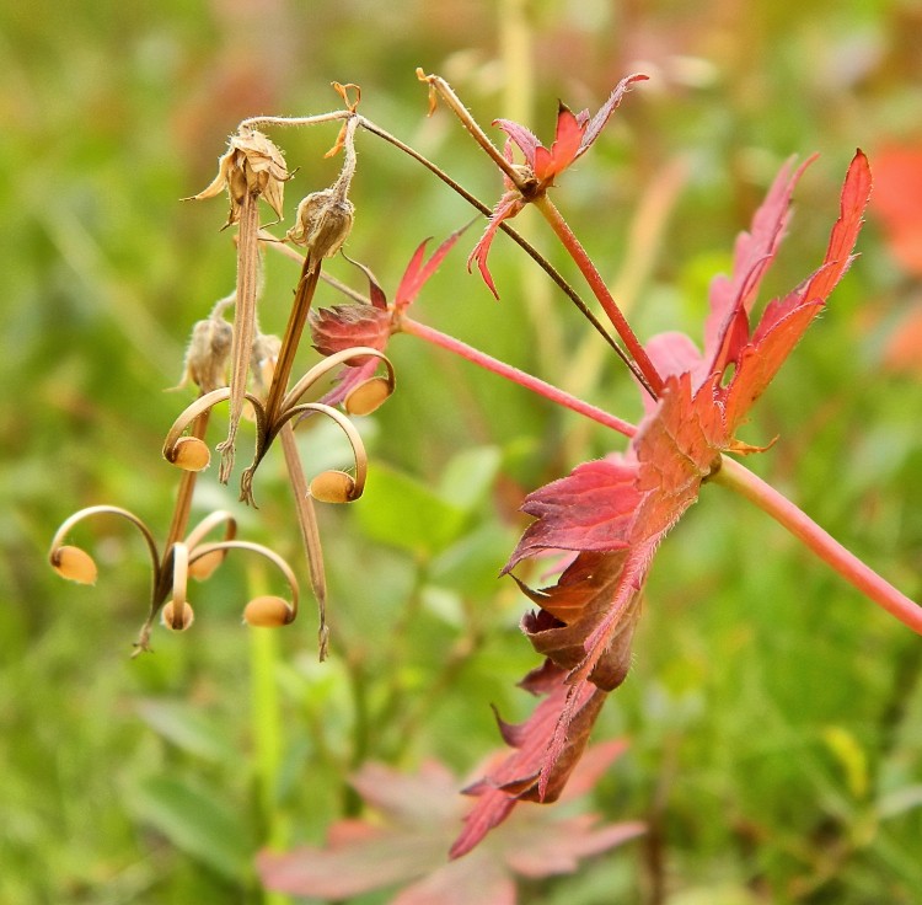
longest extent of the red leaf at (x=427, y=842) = 4.4 cm
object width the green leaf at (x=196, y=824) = 0.9 cm
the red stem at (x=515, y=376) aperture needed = 0.1 cm
